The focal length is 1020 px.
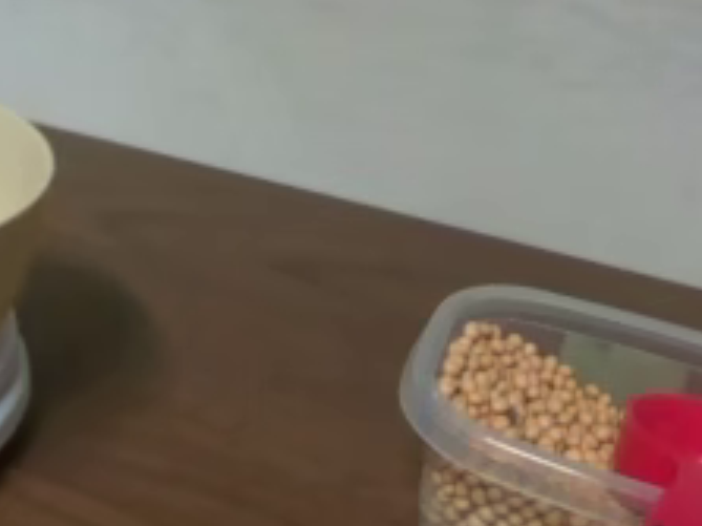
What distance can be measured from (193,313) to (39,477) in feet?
0.455

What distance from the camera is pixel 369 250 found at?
577mm

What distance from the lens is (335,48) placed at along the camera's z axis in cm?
60.3

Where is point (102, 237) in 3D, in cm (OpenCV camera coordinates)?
(-13.2, -1.3, 53.6)

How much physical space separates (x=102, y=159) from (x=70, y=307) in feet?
0.587

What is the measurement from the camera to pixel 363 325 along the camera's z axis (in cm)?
49.9

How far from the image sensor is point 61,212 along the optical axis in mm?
551

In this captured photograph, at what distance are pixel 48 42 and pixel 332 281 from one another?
253 millimetres

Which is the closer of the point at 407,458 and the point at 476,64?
the point at 407,458

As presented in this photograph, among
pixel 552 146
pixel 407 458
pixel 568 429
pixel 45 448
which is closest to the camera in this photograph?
pixel 568 429

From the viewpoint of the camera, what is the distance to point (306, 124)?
625mm

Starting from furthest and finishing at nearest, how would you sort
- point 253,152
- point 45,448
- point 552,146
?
point 253,152 > point 552,146 > point 45,448

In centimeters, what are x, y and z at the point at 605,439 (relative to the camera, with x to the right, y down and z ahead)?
(8.7, 6.1, 35.1)

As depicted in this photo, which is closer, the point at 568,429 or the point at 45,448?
the point at 568,429

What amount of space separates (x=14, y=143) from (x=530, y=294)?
20.2 cm

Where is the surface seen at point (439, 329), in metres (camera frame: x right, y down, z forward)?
(0.030, 0.023, 0.359)

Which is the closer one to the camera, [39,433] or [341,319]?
[39,433]

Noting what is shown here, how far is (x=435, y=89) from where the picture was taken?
0.600m

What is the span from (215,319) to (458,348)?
0.519 ft

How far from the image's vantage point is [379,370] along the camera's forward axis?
0.465 m

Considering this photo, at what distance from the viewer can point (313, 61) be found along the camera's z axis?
60.8cm

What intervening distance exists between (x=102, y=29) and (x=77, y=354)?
0.873 ft

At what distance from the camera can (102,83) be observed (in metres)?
0.640
